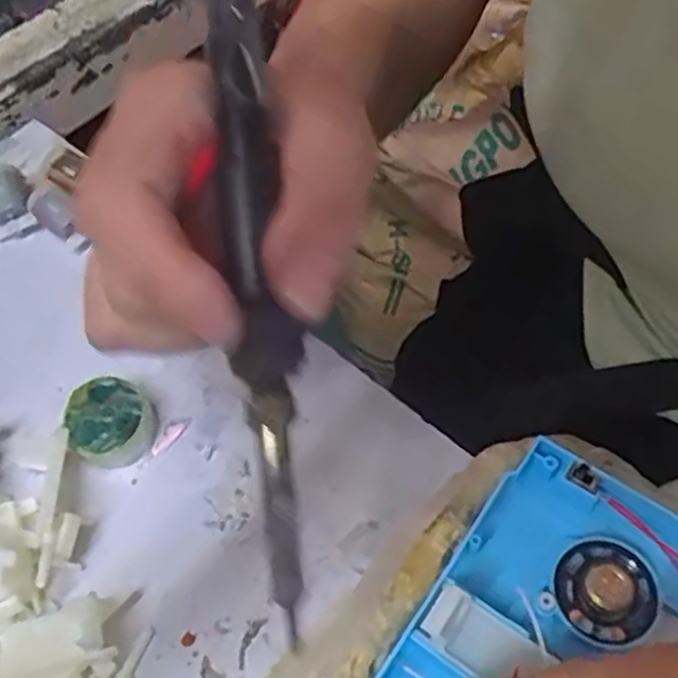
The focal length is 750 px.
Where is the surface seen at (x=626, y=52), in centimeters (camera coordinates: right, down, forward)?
(8.7, -8.7, 22.8)

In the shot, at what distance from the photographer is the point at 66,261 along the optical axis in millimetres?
341

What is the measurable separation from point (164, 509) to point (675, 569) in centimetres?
17.4

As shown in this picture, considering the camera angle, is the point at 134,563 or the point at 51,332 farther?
the point at 51,332

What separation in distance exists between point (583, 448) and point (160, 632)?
15.6 cm

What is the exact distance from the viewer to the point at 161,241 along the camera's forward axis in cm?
16.8

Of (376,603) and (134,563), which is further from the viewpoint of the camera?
(134,563)

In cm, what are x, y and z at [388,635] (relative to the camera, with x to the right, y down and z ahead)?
(1.4, 8.4, 21.8)

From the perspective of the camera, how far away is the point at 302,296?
17.4cm

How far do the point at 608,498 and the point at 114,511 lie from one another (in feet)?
0.573

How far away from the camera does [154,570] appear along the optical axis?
10.65 inches

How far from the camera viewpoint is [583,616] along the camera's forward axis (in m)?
0.220

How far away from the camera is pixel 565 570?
22.9cm

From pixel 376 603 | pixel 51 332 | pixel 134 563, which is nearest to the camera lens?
pixel 376 603

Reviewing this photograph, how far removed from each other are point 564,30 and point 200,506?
0.211 metres

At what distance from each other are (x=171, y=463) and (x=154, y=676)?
0.076m

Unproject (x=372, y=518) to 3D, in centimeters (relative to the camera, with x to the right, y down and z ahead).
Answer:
(1.2, 6.5, 27.5)

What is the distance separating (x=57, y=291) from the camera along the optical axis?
33.4cm

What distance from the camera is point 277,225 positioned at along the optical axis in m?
0.182

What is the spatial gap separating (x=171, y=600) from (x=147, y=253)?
0.486 ft

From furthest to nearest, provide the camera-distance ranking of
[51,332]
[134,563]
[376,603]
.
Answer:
[51,332] > [134,563] > [376,603]

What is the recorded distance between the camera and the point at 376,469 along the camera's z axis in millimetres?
280
